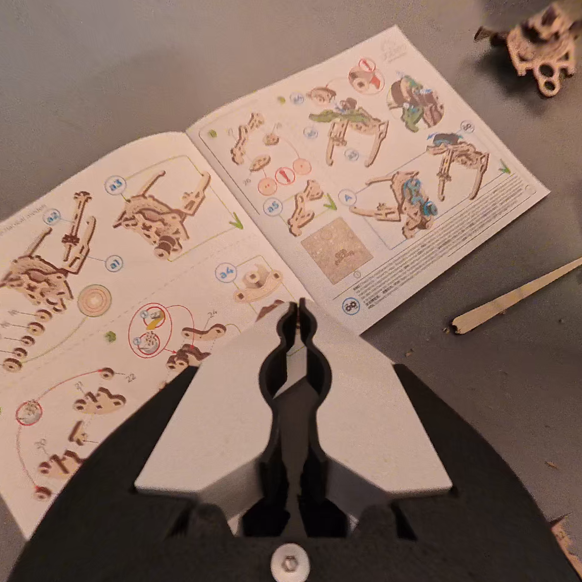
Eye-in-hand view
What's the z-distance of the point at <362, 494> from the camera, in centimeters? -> 6.2cm
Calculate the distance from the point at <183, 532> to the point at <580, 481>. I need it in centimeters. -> 18.7cm
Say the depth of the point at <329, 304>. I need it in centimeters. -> 16.4cm
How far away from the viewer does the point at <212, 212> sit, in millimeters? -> 175mm
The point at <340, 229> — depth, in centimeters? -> 17.8cm
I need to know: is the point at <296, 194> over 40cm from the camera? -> No
